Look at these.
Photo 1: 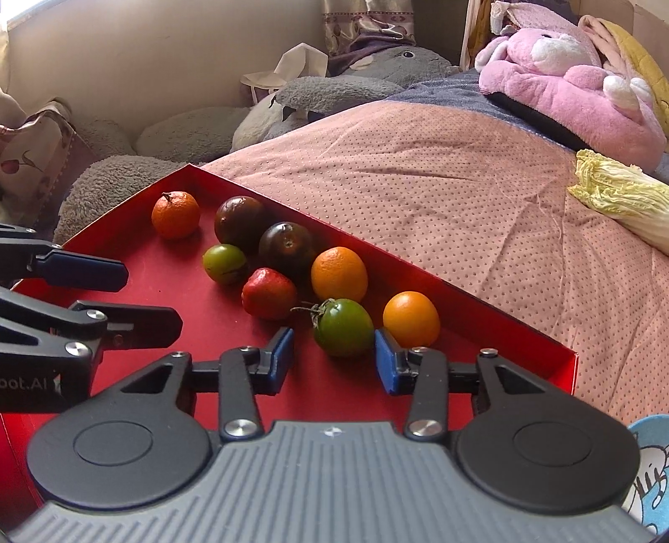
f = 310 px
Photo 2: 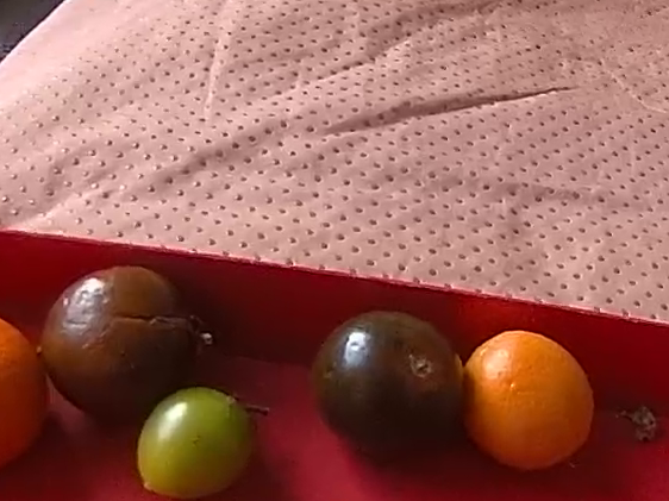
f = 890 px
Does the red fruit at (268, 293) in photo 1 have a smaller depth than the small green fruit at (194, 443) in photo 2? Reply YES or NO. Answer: YES
